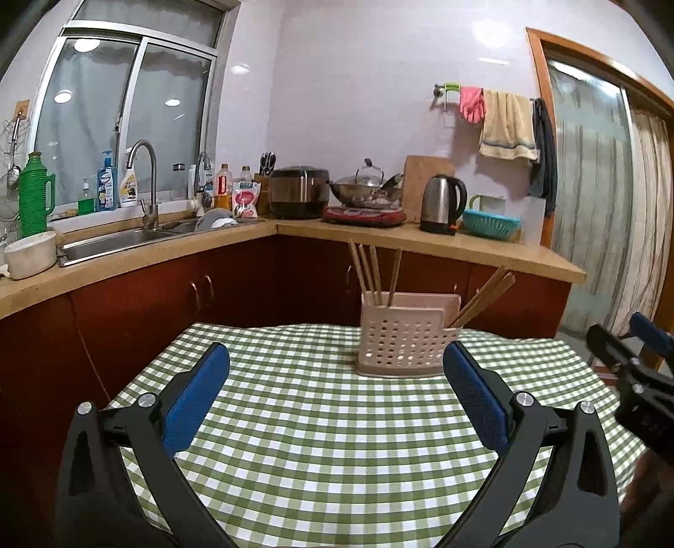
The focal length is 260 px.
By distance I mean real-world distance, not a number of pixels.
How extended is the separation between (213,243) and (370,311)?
1.791ft

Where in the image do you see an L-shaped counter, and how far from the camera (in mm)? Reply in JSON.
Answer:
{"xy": [421, 238], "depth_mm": 809}

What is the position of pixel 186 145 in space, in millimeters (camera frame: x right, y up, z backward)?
(-905, 761, -1230)

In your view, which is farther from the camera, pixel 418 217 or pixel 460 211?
pixel 418 217

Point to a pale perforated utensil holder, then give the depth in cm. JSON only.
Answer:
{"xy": [407, 344], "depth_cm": 42.4}

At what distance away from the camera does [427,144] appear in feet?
3.844

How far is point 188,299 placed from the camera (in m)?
0.669

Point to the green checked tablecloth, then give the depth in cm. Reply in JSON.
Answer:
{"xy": [320, 426], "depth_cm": 33.2}

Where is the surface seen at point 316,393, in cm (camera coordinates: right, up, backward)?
(-3.6, -20.3, -40.1)

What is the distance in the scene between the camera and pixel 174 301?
62.3cm

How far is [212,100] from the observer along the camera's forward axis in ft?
3.855

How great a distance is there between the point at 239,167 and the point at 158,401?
1614 mm

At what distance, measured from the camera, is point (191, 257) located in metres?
0.664

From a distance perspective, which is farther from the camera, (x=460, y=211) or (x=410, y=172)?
(x=410, y=172)

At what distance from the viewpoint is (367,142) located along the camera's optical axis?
1.309 meters

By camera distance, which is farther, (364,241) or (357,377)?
(364,241)

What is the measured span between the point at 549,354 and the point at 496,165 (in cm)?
96.5

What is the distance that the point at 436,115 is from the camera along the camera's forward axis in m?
1.103

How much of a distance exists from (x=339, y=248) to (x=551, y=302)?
75.4cm

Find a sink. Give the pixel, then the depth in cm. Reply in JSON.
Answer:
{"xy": [114, 243], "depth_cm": 64.6}

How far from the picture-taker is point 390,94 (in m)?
1.168
